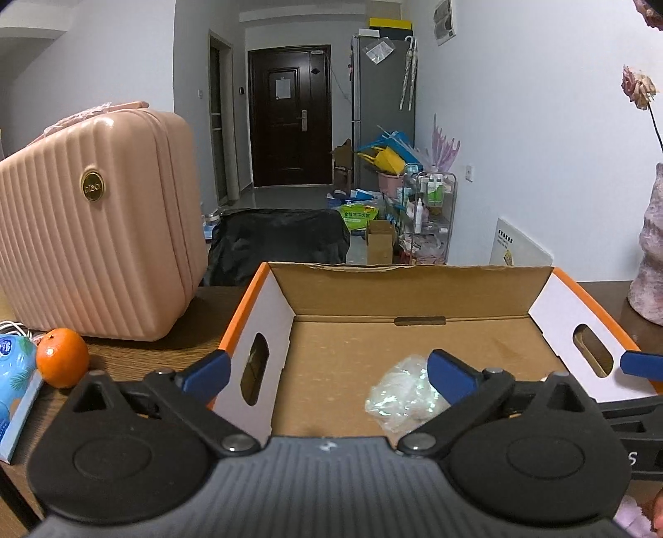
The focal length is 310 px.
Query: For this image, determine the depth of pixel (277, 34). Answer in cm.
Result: 334.4 centimetres from the camera.
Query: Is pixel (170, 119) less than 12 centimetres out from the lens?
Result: No
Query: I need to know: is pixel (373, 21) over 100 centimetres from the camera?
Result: Yes
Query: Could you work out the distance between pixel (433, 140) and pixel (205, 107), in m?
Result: Looks like 2.195 metres.
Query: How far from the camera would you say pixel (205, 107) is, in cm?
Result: About 259.3 centimetres.
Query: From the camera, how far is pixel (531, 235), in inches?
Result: Pixel (531, 235) sits about 39.1 inches away.
